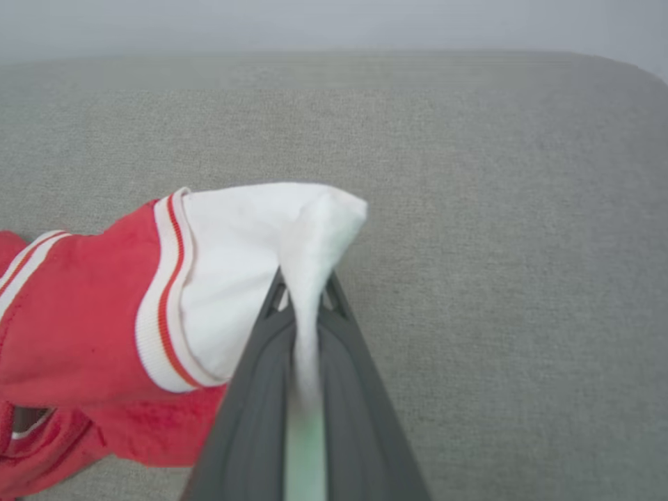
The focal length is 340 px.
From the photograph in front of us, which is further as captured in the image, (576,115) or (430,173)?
(576,115)

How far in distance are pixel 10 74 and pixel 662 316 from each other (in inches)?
25.86

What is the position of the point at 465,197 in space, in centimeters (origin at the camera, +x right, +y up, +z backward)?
(9.3, 3.8, -25.2)

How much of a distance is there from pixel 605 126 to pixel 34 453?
453mm

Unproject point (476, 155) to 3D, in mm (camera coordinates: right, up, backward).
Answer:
(110, 74, -272)

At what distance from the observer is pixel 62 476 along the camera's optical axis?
0.537 ft

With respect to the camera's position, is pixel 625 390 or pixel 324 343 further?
pixel 625 390

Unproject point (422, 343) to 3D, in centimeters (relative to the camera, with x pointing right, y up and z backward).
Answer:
(5.2, -5.4, -20.5)

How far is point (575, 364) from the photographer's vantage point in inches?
7.98

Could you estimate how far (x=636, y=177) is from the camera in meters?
0.271

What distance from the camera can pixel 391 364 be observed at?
199 millimetres

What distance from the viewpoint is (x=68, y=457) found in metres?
0.162

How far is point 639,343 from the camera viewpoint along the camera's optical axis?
21.0cm

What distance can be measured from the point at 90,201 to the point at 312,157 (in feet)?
0.586

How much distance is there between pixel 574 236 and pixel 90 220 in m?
0.347

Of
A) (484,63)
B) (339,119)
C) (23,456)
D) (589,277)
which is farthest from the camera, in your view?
(484,63)

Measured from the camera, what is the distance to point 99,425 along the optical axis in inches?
6.31

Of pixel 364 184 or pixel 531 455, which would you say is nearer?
pixel 531 455

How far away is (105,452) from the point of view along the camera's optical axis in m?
0.168

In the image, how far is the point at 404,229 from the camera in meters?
0.238

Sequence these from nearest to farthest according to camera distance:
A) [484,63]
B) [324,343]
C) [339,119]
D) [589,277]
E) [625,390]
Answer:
[324,343] < [625,390] < [589,277] < [339,119] < [484,63]

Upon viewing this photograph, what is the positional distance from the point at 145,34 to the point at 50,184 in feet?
1.211

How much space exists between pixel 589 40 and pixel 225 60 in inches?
19.53
